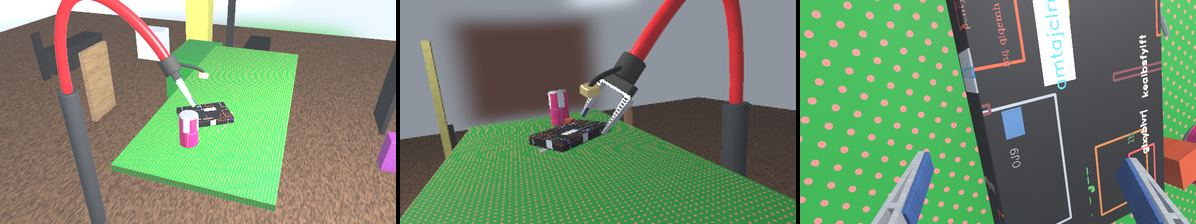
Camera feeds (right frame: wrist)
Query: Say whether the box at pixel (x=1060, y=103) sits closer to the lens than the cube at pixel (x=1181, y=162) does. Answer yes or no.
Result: yes
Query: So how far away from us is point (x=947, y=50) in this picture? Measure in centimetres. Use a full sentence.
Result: Along the camera's viewing axis, point (x=947, y=50) is 12.3 cm out.
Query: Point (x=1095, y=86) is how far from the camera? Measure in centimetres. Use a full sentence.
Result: In this image, the depth of point (x=1095, y=86) is roughly 13.2 cm.
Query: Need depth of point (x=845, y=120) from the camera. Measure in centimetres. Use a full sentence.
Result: In camera coordinates, point (x=845, y=120) has a depth of 11.0 cm.
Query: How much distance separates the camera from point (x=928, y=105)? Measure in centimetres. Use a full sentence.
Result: The z-distance from the camera to point (x=928, y=105) is 12.3 cm.
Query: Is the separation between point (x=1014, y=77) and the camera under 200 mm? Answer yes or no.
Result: yes
